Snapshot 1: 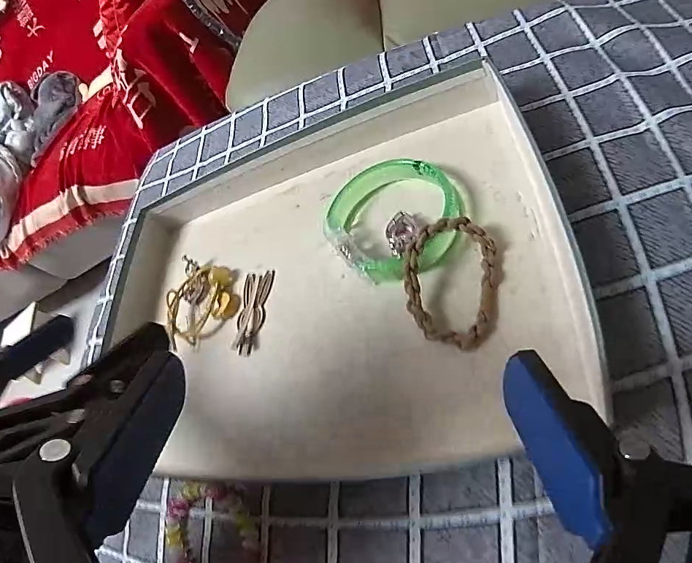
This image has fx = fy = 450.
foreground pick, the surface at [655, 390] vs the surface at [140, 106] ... the surface at [655, 390]
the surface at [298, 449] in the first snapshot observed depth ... 0.213 metres
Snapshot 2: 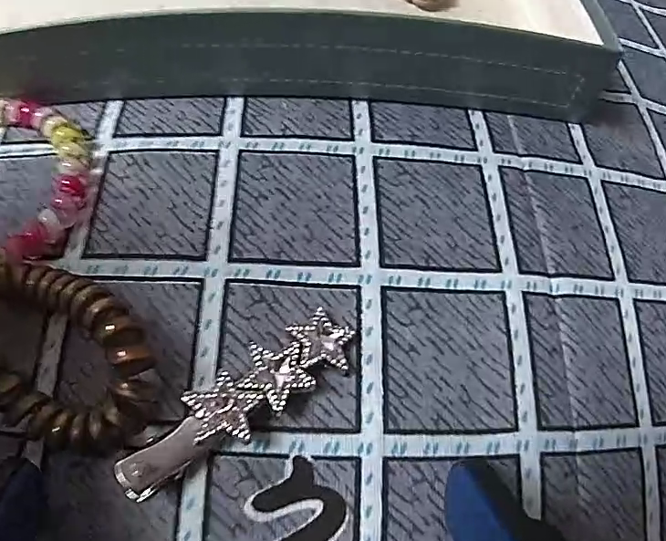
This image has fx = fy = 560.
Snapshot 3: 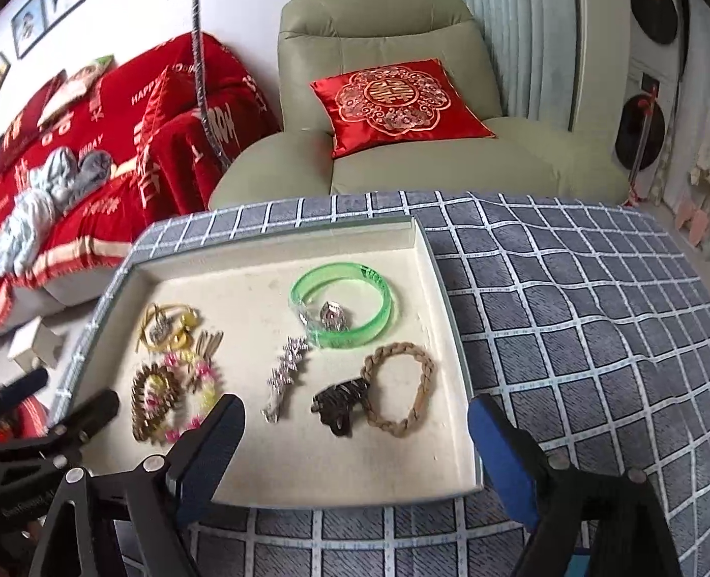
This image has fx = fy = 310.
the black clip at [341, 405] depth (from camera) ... 0.168 metres
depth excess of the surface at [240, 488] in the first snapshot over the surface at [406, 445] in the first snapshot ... 0.031 metres
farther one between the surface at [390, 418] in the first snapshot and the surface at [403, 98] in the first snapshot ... the surface at [403, 98] in the first snapshot
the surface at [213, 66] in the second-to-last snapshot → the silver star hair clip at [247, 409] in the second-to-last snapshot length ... 0.101 metres
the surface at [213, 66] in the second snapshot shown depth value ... 0.159 metres
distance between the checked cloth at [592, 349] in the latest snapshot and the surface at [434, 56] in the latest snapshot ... 1.071 metres
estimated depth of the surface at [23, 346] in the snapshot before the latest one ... 0.123 metres
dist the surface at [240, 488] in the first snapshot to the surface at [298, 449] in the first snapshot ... 0.044 metres
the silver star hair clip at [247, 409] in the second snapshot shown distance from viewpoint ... 0.122 metres
